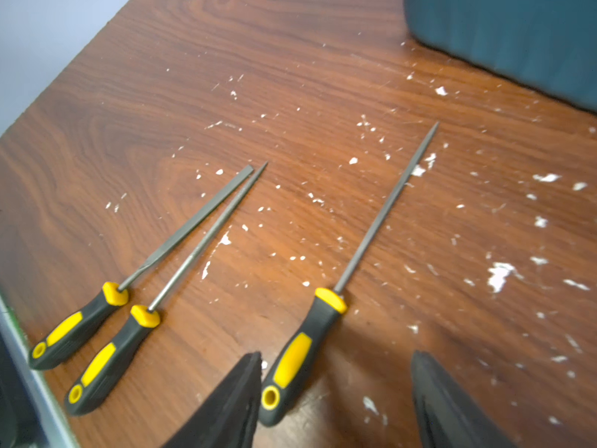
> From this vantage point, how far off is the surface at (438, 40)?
157 mm
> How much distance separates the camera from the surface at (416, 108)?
160 mm
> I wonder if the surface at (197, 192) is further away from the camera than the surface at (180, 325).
yes
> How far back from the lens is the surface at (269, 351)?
136 mm
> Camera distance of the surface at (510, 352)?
99 mm
